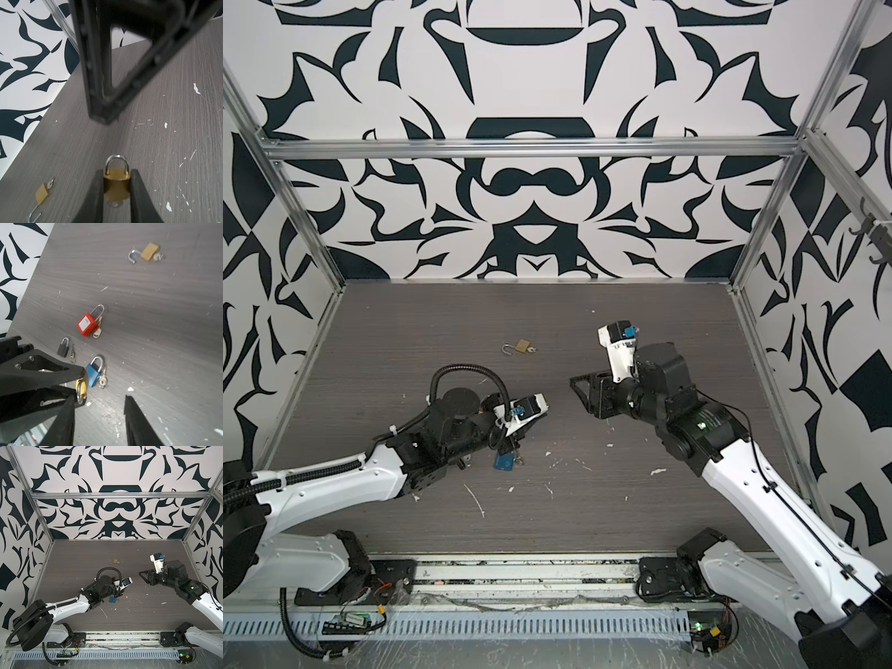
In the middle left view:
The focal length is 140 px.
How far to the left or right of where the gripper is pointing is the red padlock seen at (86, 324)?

left by 3.1cm

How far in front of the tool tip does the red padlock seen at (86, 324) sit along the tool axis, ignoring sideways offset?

25.2cm

